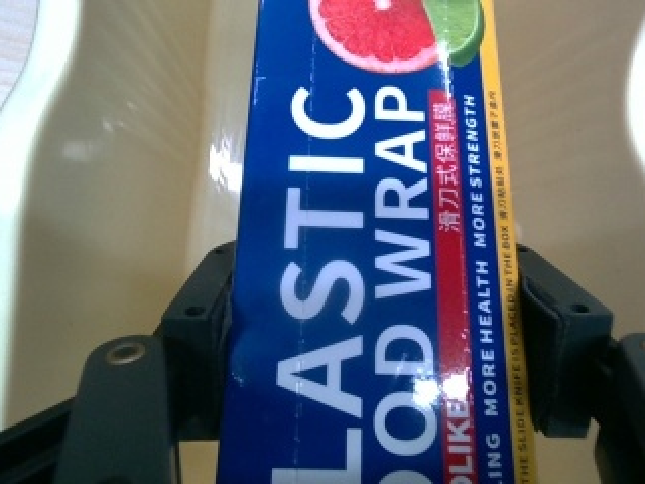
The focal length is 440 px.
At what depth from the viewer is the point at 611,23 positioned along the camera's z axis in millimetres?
137

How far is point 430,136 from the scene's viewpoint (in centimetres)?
9.2

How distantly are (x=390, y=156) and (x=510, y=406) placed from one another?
0.173 feet

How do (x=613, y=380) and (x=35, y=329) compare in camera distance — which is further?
(x=35, y=329)

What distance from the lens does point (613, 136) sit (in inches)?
5.12

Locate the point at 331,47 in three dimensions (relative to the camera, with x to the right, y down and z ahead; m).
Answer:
(0.002, -0.043, 0.097)

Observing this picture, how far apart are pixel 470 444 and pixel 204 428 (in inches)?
1.85

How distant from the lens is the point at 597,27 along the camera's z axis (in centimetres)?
14.3

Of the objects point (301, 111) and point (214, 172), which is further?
point (214, 172)

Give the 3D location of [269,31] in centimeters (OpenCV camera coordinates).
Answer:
(-1.2, -4.7, 9.8)

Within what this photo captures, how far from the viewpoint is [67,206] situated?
4.33 inches

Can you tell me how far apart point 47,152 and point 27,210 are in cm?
1.5

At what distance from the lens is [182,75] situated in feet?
0.66

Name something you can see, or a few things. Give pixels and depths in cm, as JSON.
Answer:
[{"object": "plastic wrap box", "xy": [371, 251], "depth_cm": 8.4}]

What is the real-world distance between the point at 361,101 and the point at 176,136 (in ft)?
0.43

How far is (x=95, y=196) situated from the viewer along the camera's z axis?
0.410 feet

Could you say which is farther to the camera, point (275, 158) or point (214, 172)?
point (214, 172)

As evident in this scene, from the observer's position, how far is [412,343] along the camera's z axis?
80 mm
